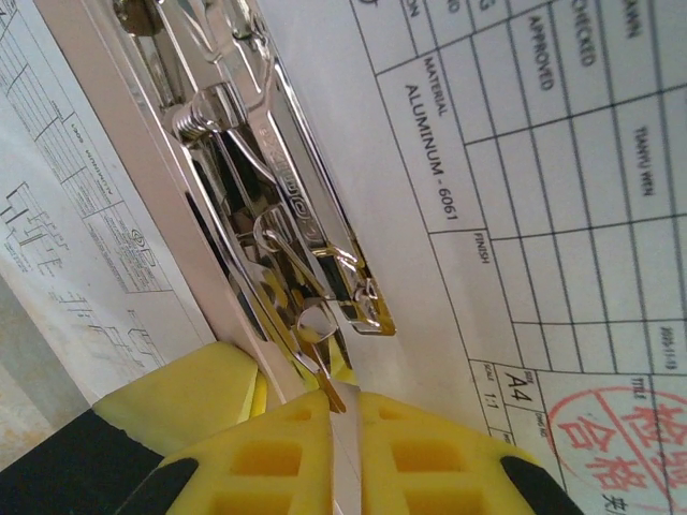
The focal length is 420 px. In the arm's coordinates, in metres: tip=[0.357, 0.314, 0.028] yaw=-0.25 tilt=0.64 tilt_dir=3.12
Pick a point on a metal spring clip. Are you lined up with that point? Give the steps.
Metal spring clip: pixel (267, 215)
Spot straight below the gripper: (361, 397)
Gap right in the picture ≈ -0.022 m
Gap up in the picture ≈ 0.041 m
Picture right, in the arm's axes = (cos(yaw), sin(yaw)) = (cos(-0.25), sin(-0.25)) = (0.969, -0.247)
Picture up, in the arm's axes = (-sin(yaw), cos(yaw)) = (0.247, 0.969)
Move = gap right · picture right + gap up · picture up = -0.022 · (0.969, -0.247) + 0.041 · (0.247, 0.969) = (-0.011, 0.045) m
Goal = tip + move = (0.357, 0.314) + (-0.011, 0.045) = (0.346, 0.359) m
Length of the move = √((-0.011)² + 0.045²) = 0.046 m
Lined up (within 0.02 m)? 0.046 ≥ 0.02, so no
